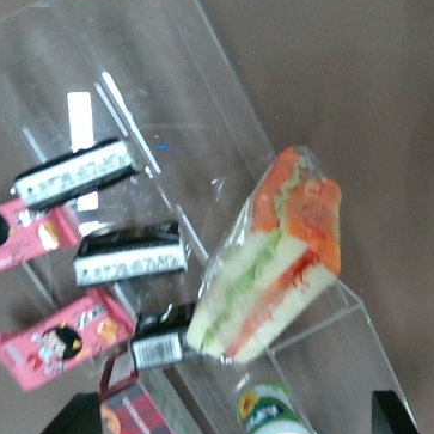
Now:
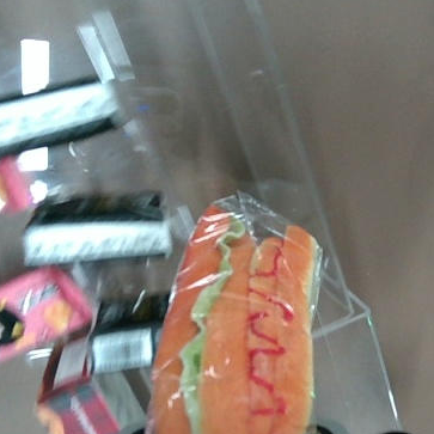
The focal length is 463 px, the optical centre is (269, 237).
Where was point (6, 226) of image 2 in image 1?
[61, 262]
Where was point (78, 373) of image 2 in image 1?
[127, 376]
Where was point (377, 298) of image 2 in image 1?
[390, 295]
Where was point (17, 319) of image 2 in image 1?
[76, 336]
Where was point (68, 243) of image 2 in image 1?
[107, 266]
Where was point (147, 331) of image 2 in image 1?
[175, 334]
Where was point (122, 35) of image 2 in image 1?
[139, 94]
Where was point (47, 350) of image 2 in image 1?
[102, 361]
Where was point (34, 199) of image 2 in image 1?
[81, 235]
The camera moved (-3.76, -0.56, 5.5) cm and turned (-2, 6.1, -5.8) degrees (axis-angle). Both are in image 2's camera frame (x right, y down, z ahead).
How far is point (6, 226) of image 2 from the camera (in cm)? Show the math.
In image 1: (61, 262)
Lens distortion: small
Corrected for the turn = (61, 262) rotated by (2, -6.1, 5.8) degrees = (-2, 222)
Parallax in x = -2 - 6 = -8 px, too small to triangulate
Estimated depth ~ 36.5 cm
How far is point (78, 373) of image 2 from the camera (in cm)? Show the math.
In image 1: (127, 376)
Lens distortion: small
Corrected for the turn = (127, 376) rotated by (2, -6.1, 5.8) degrees = (60, 346)
Parallax in y = 346 - 373 = -27 px
Pixels from centre = 346 - 237 = 109 px
Depth = (focal length * move down - pixels from centre * move ahead) / parallax = (463 * (-0.56) - 109 * 5.5) / (-27) = (-259.28 - 599.5) / (-27) = -858.78 / (-27) = 31.8 cm
